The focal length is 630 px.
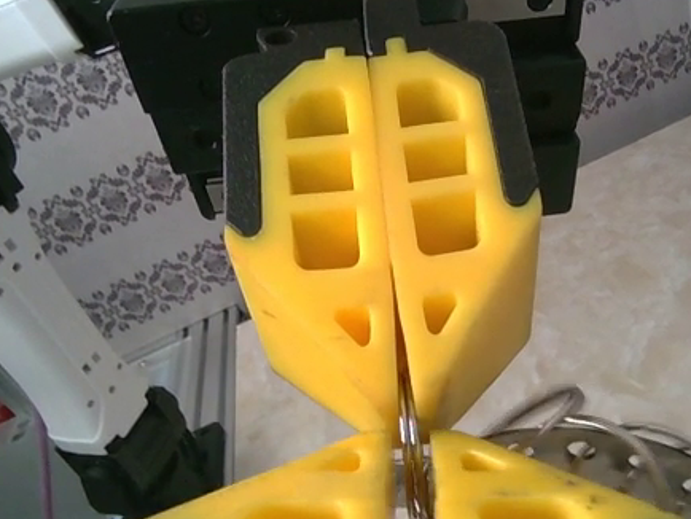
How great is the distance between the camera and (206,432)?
0.68m

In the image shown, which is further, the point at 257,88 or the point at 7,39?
the point at 7,39

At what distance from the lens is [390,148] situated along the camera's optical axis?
104 millimetres

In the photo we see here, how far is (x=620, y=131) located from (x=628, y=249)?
272 millimetres

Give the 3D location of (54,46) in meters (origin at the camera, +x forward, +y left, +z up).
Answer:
(0.253, 0.114, 0.084)

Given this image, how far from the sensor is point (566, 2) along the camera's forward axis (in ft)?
0.45

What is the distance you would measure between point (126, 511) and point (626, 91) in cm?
74.8

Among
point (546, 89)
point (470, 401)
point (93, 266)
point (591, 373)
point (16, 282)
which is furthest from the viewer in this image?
point (93, 266)

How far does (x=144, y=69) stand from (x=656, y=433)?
457 millimetres

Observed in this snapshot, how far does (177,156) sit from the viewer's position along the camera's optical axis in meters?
0.15

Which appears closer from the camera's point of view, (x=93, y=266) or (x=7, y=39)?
(x=7, y=39)

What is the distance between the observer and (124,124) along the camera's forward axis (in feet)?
2.41

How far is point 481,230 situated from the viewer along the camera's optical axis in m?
0.10

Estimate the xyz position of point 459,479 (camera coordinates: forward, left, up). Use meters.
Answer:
(0.074, -0.014, -0.026)

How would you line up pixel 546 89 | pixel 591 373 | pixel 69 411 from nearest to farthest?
pixel 546 89 → pixel 69 411 → pixel 591 373

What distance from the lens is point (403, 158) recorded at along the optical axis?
0.10 metres

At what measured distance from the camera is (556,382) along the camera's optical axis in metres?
0.54

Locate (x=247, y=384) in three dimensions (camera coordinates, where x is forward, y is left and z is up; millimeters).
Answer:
(727, 108, -139)

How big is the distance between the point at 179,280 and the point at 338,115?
762mm

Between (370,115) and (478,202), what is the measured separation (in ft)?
0.08

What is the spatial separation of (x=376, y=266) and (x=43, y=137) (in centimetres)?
73.5

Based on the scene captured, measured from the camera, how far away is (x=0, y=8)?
25.1 centimetres

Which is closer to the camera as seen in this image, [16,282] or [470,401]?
[470,401]
